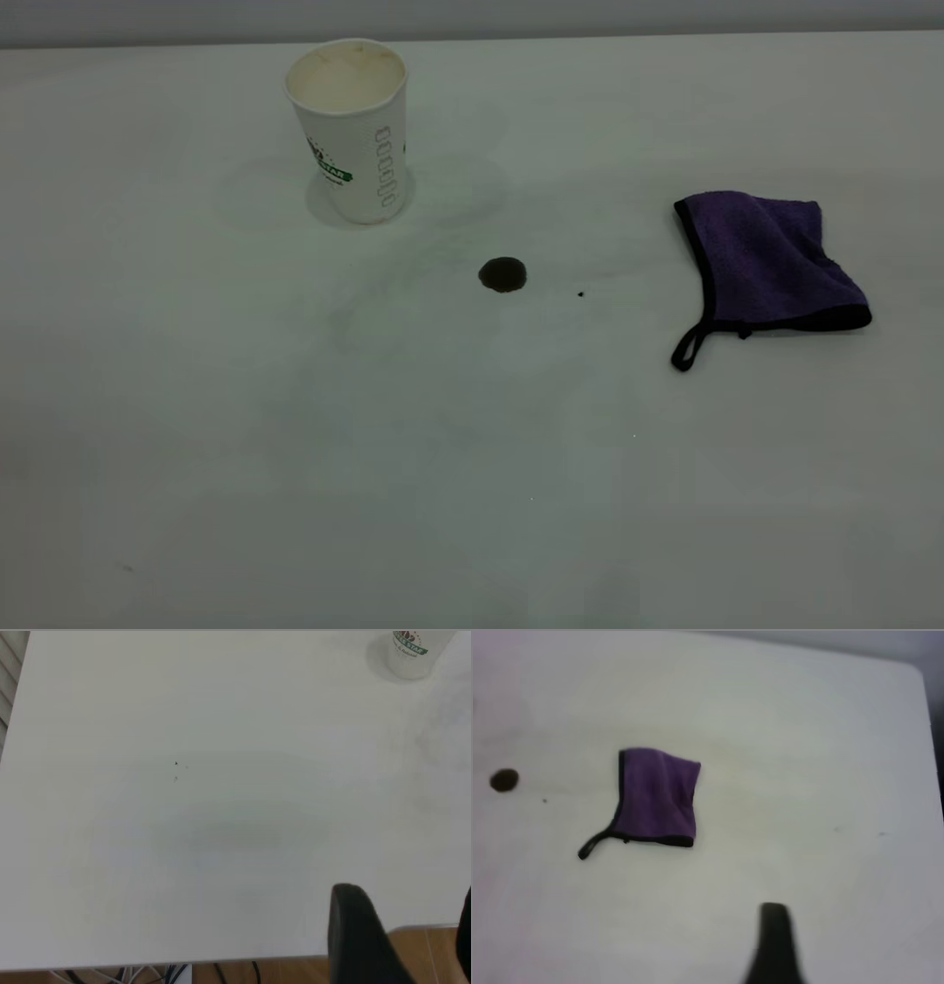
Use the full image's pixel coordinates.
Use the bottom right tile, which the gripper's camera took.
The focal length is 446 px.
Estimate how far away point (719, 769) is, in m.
0.611
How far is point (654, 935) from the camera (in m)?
0.501
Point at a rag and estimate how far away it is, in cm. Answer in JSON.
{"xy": [656, 796], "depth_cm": 57.3}
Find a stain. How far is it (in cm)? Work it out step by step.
Pixel: (504, 780)
Edges: (490, 780), (517, 780)
Apparent span = 517 - 490 = 27 px
True span: about 3.5 cm
Depth = focal length * true span / apparent span = 446 * 3.5 / 27 = 57.8 cm
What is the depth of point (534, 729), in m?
0.618
